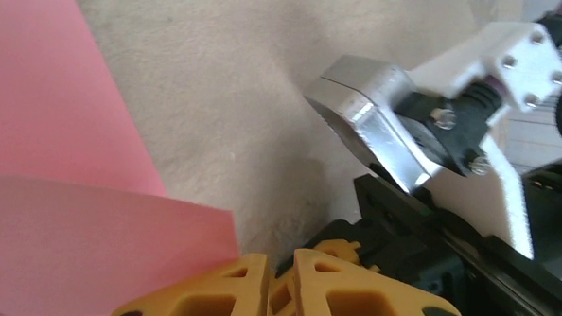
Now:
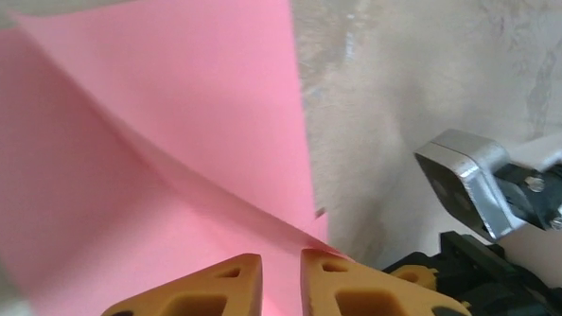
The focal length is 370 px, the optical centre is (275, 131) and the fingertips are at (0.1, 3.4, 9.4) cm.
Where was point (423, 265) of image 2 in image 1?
[343, 238]
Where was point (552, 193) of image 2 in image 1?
[467, 126]
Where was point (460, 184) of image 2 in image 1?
[352, 131]
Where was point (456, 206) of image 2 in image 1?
[364, 156]
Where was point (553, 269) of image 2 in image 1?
[485, 215]
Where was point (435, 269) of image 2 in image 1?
[357, 242]
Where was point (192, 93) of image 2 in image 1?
out of view
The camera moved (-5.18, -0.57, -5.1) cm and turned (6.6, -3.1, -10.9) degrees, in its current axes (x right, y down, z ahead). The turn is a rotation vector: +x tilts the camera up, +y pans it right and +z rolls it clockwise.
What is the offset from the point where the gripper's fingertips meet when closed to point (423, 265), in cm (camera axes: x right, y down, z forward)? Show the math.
In image 1: (343, 238)
Lens distortion: small
Corrected for the turn = (343, 238) rotated by (-6.6, 3.1, 10.9) degrees = (340, 301)
Disparity in x = 340 - 423 = -83 px
Pixels from centre = 340 - 275 = 65 px
Depth = (focal length * move right - pixels from centre * move ahead) / disparity = (370 * (-5.18) - 65 * (-5.1)) / (-83) = (-1916.6 - (-331.5)) / (-83) = -1585.1 / (-83) = 19.1 cm
Right of the camera = (x - centre x) * depth / focal length = (423 - 275) * 19.1 / 370 = 7.6 cm
Down from the camera = (y - centre y) * depth / focal length = (265 - 131) * 19.1 / 370 = 6.9 cm
Offset = (right, down, depth) - fingertips = (7.6, 6.9, 19.1) - (0.1, 3.4, 9.4) = (7.5, 3.5, 9.7) cm
Is that point where the fingertips would close? no
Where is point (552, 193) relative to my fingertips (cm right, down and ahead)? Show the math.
In image 1: (467, 126)
Lens distortion: small
Corrected for the turn = (467, 126) rotated by (-6.6, 3.1, 10.9) degrees = (489, 209)
Disparity in x = 489 - 552 = -63 px
Pixels from centre = 489 - 275 = 214 px
Depth = (focal length * move right - pixels from centre * move ahead) / disparity = (370 * (-5.18) - 214 * (-5.1)) / (-63) = (-1916.6 - (-1091.4)) / (-63) = -825.2 / (-63) = 13.1 cm
Right of the camera = (x - centre x) * depth / focal length = (552 - 275) * 13.1 / 370 = 9.8 cm
Down from the camera = (y - centre y) * depth / focal length = (193 - 131) * 13.1 / 370 = 2.2 cm
Offset = (right, down, depth) - fingertips = (9.8, 2.2, 13.1) - (0.1, 3.4, 9.4) = (9.7, -1.2, 3.7) cm
Is that point where the fingertips would close? no
